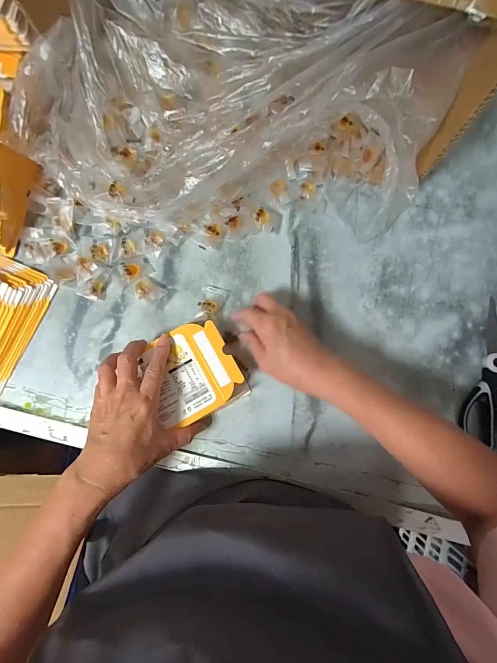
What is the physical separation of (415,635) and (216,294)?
14.03 inches

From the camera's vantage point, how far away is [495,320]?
41.9 centimetres

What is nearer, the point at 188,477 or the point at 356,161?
the point at 188,477

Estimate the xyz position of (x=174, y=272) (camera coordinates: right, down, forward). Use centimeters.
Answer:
(-10.1, -8.0, 43.3)

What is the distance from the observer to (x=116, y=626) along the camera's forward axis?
0.698 feet

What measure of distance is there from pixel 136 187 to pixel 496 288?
500 millimetres

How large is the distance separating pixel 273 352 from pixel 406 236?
0.869 ft

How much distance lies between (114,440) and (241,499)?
146 mm

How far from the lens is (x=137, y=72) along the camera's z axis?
36.5 cm

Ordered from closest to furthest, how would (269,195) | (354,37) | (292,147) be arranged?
(354,37)
(292,147)
(269,195)

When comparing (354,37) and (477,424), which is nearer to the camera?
(354,37)

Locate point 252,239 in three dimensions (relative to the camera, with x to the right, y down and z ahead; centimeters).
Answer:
(0.5, -12.7, 44.0)

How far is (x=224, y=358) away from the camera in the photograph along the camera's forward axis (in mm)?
382

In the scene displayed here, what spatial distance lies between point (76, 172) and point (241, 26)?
257 millimetres

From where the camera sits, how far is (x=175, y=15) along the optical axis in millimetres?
354

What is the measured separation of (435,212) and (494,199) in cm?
9.2

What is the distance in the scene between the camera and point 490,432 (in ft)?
1.28

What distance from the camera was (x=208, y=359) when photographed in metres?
0.38

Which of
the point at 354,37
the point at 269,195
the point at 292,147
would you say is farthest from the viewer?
the point at 269,195

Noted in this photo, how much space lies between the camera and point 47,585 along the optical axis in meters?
0.27

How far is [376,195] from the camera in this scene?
44.7 cm

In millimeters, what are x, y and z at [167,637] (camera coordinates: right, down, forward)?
(-50, 189, 197)
